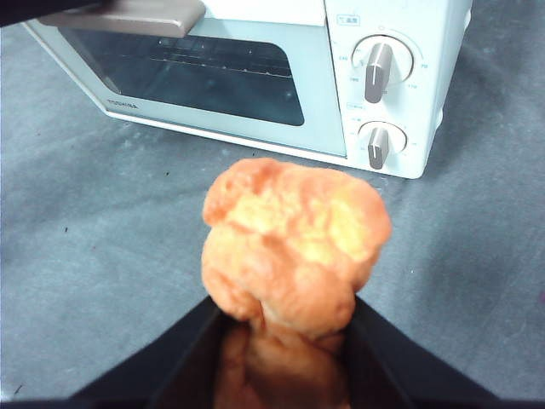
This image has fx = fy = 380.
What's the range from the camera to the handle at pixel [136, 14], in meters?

I'd estimate 0.242 meters.

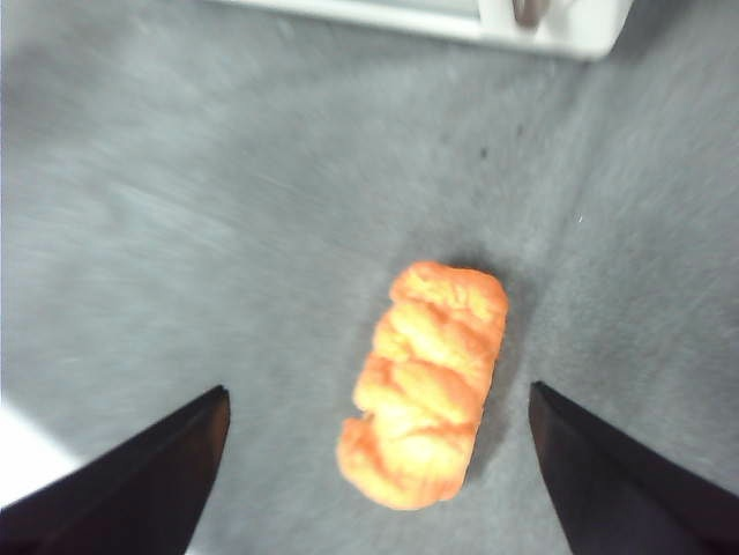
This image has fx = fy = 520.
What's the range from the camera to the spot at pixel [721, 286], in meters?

I'd estimate 0.233 meters.

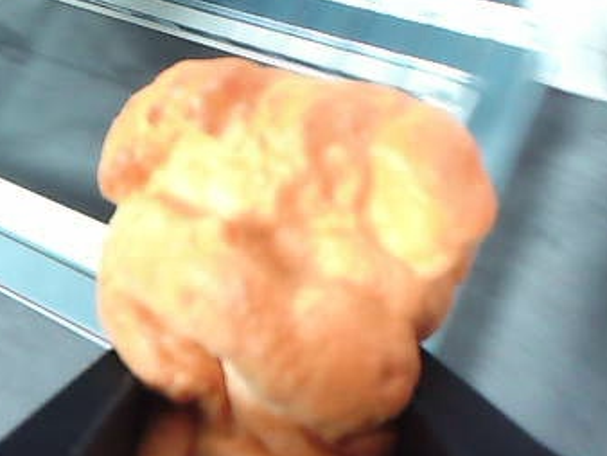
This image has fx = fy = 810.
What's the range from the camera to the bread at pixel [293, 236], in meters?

I'd estimate 0.095 meters.

